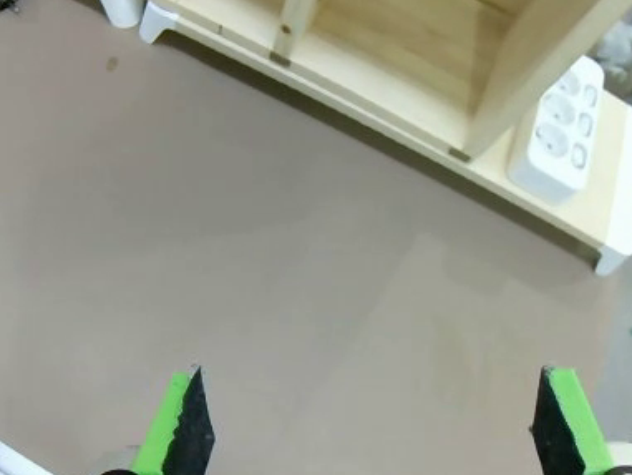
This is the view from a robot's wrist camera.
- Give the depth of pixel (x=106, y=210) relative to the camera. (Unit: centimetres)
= 52.0
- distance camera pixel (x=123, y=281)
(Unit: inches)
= 19.8
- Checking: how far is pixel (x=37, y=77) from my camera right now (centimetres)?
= 54.6
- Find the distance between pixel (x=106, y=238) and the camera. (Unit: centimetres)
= 51.2
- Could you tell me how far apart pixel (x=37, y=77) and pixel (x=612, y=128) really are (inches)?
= 24.6
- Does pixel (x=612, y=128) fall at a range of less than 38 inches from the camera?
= yes
